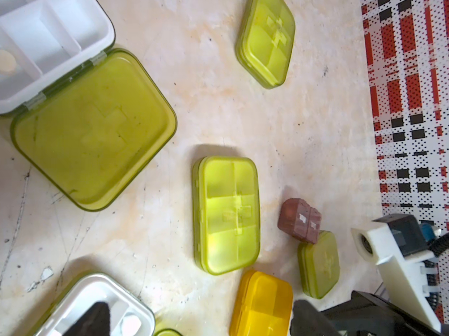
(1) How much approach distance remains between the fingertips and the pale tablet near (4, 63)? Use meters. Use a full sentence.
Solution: Moving straight along its axis, the tool tip reaches the level of the pale tablet near (4, 63) after 0.078 meters.
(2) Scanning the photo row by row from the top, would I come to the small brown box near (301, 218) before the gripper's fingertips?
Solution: Yes.
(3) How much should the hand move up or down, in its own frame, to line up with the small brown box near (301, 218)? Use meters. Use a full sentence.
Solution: The gripper's vertical error to the small brown box near (301, 218), expressed in its own frame, is 0.082 meters down.
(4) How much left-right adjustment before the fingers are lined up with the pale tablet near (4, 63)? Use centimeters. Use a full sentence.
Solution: Seen from the wrist camera, the pale tablet near (4, 63) is offset from the fingertips by 10.3 centimeters to the left.
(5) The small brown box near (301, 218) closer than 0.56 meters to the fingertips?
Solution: Yes
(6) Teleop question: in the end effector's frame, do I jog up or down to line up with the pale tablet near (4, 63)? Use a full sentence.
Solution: To aim directly at the pale tablet near (4, 63), the end effector must shift, in its own frame, up.
